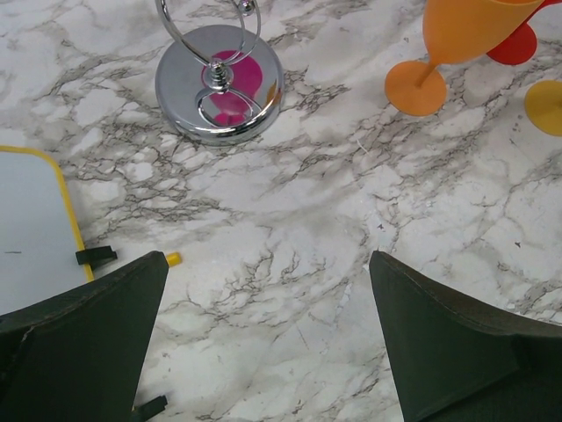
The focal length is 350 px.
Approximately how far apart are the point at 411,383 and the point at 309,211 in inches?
10.83

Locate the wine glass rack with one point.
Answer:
(219, 83)

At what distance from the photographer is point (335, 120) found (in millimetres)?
400

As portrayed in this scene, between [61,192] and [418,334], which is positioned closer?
[418,334]

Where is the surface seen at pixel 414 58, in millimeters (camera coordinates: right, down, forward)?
(161, -194, 423)

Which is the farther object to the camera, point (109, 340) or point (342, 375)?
point (342, 375)

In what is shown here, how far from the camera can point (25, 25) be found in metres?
0.41

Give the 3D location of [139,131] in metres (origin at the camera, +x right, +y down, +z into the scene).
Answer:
(-0.164, -0.095, 0.387)

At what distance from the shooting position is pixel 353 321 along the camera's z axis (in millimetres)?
349

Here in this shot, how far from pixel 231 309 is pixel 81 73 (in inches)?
12.83

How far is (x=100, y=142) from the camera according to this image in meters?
0.38

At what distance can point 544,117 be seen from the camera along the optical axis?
41.0 centimetres

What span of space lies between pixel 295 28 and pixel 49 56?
0.976 feet

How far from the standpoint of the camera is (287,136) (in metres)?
0.39

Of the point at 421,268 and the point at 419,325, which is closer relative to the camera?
the point at 419,325

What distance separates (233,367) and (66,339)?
281 millimetres

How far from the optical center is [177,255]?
35.1 centimetres

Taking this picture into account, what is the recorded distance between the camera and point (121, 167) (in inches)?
14.82
